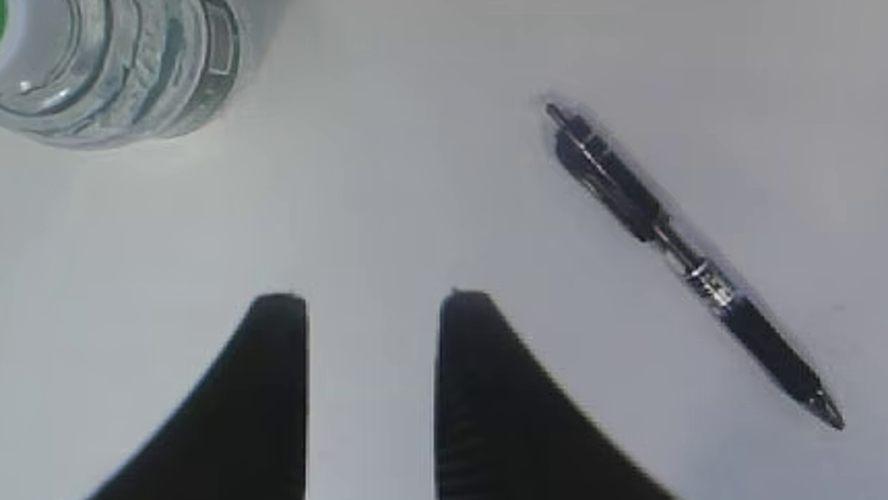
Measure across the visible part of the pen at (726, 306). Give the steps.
Actual span ≈ 14.5 cm
Endpoints: (549, 116), (840, 429)
Apparent span = √((840 - 549)² + (429 - 116)²) = 427 px
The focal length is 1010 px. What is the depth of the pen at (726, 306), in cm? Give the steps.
Distance = focal length × actual span / apparent span = 1010 × 14.5 / 427 = 34.3 cm
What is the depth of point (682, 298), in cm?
36.0
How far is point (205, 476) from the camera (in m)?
0.080
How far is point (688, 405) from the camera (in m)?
0.360
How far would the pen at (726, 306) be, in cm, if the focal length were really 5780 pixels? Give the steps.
Distance = focal length × actual span / apparent span = 5780 × 14.5 / 427 = 196.3 cm
